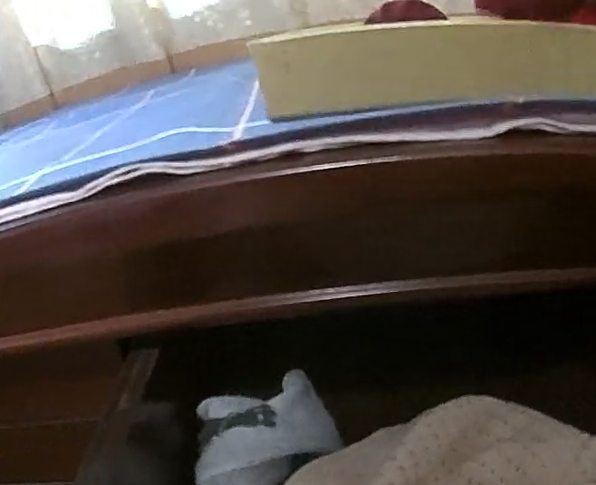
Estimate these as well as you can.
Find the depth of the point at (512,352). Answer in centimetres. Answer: 30.8 cm.
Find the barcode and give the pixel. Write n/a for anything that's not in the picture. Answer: n/a
